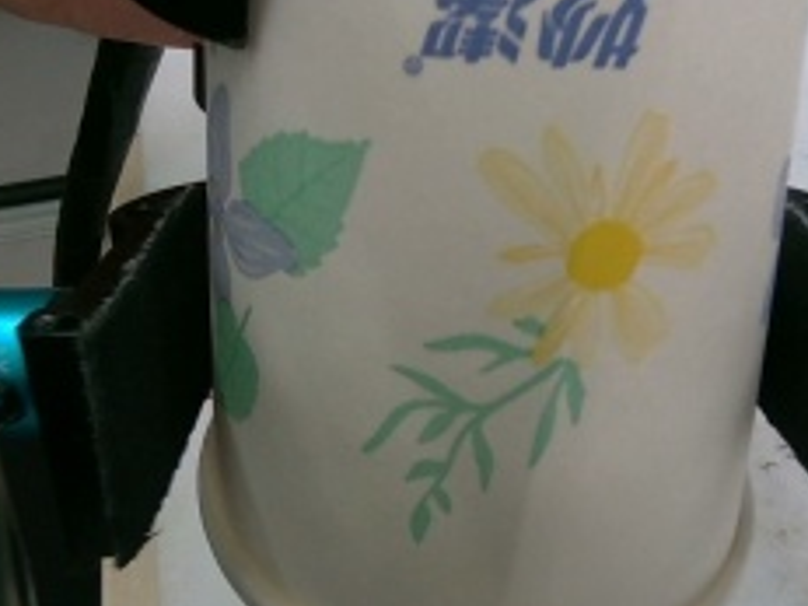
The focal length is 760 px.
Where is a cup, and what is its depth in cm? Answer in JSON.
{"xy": [491, 257], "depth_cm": 6.9}
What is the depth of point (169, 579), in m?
0.18
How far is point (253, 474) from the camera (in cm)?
8.7
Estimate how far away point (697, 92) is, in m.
0.07
